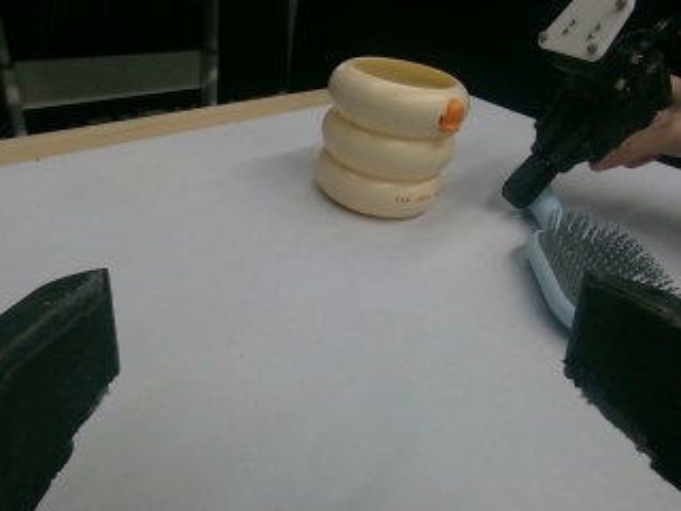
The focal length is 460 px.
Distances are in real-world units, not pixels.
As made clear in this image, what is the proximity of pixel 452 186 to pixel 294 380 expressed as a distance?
280mm

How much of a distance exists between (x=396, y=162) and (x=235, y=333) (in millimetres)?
167

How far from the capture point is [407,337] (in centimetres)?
25.9

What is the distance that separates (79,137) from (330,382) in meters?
0.361

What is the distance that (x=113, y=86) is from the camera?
155.5 centimetres

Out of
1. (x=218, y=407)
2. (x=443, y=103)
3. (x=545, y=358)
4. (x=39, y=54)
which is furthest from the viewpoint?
(x=39, y=54)

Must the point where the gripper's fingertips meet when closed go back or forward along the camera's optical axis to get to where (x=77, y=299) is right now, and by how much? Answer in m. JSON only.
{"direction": "back", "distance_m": 0.044}

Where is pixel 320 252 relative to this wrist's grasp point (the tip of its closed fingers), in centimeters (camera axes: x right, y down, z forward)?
(-1.4, -1.0, 19.6)

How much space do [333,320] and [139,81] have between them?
1.681 m

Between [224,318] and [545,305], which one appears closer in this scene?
[224,318]

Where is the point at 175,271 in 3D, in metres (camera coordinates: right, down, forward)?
(-0.097, 0.009, 0.264)

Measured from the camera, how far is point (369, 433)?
20.4 cm

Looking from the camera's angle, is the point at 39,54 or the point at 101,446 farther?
the point at 39,54

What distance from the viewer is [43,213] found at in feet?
0.926

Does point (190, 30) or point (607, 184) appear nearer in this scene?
point (607, 184)

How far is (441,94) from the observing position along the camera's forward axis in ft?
1.026

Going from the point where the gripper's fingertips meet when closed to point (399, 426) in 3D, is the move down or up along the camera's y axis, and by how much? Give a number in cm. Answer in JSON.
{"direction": "down", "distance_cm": 6.9}

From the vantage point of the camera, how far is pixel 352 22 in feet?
4.927

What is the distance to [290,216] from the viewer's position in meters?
0.340

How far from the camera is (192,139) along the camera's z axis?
0.417 meters

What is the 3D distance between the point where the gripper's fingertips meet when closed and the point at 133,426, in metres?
0.124

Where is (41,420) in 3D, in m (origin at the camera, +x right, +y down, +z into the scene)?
(-0.042, 0.023, 0.061)

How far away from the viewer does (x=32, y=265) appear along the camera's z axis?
0.243 m

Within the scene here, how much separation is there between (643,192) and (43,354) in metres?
0.581

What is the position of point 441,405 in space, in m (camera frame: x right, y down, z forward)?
(0.048, 0.072, 0.225)

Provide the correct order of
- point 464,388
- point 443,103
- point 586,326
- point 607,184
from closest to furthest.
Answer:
1. point 586,326
2. point 464,388
3. point 443,103
4. point 607,184

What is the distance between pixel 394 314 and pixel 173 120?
1.176 ft
